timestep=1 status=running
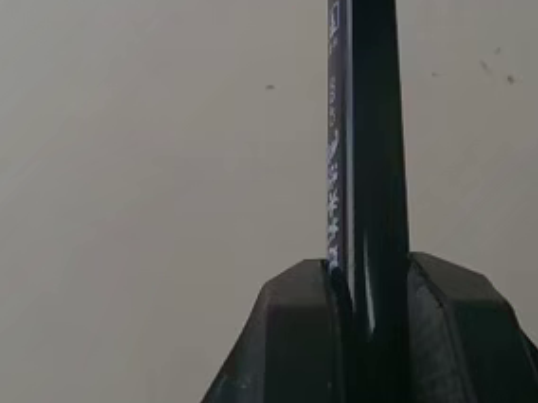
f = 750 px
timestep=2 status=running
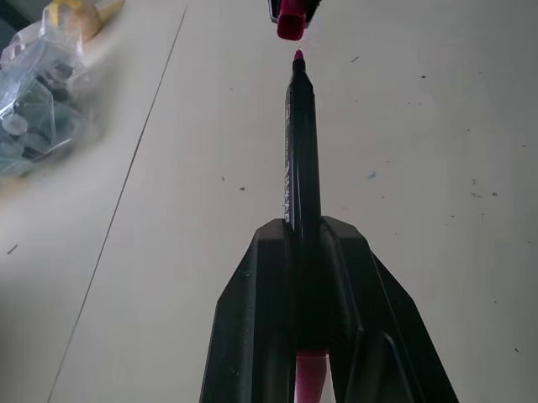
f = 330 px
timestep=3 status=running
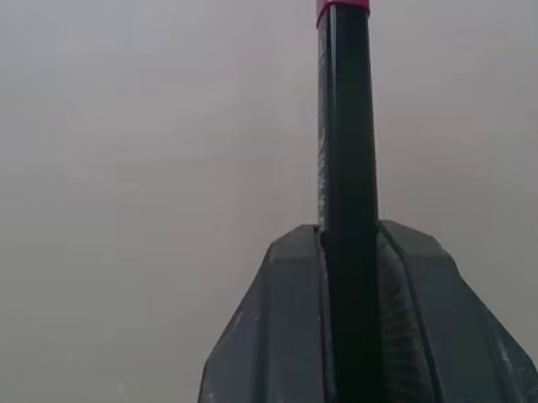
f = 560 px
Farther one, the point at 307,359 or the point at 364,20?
The point at 364,20 is further.
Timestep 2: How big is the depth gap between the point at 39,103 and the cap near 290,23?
About 19.7 centimetres.
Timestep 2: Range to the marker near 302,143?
Depth: 10.1 centimetres.
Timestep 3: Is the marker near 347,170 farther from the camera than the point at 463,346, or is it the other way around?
The farther one is the marker near 347,170.
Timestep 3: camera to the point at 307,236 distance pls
The camera is 9.1 centimetres from the point at 307,236.
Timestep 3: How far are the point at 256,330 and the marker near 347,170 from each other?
Best guess: 3.5 centimetres.
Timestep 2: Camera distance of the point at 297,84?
The depth is 11.0 centimetres.
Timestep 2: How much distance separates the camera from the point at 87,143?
Somewhere near 34.8 centimetres.
